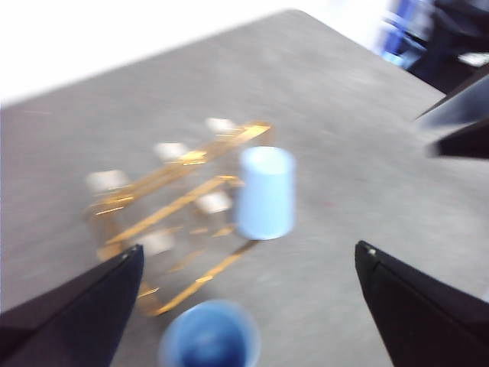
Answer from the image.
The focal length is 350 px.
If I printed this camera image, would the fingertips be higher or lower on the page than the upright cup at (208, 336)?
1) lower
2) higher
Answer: 2
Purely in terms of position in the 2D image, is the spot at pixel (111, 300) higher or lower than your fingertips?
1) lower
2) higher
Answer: 1
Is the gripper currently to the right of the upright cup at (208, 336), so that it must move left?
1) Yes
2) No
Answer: 1
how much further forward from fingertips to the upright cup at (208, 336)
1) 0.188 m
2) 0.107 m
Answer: 1
